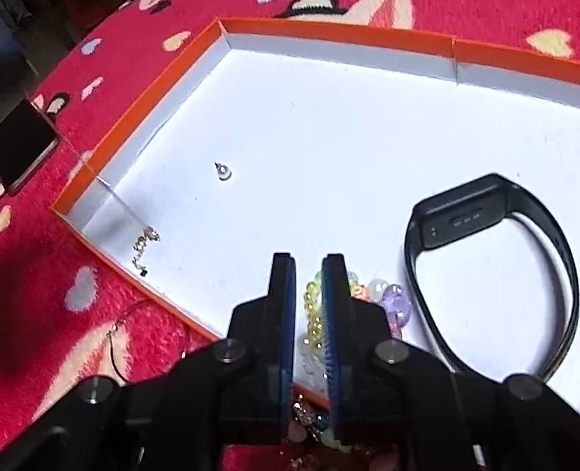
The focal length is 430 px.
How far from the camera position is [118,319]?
22.2 centimetres

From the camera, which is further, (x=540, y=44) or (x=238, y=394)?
(x=540, y=44)

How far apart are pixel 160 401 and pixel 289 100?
226 mm

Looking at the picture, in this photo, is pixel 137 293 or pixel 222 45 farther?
pixel 222 45

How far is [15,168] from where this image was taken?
13.74 inches

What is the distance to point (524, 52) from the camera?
0.604ft

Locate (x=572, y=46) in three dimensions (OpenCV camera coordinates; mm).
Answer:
(180, -112, 210)

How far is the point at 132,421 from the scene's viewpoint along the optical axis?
7.4cm

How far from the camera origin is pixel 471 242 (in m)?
0.18

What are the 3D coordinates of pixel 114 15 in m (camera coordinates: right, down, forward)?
(-0.246, -0.291, 0.497)

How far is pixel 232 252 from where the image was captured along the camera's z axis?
0.22 m

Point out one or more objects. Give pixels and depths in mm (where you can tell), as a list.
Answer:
- beaded bracelet (388,298)
- white tray (553,101): 195 mm

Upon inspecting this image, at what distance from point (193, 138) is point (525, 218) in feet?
0.68

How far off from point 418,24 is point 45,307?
12.65 inches

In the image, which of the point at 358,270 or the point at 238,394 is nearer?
the point at 238,394

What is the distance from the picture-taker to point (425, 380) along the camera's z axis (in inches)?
3.00

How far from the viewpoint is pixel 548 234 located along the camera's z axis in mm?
154

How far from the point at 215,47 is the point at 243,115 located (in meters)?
0.08
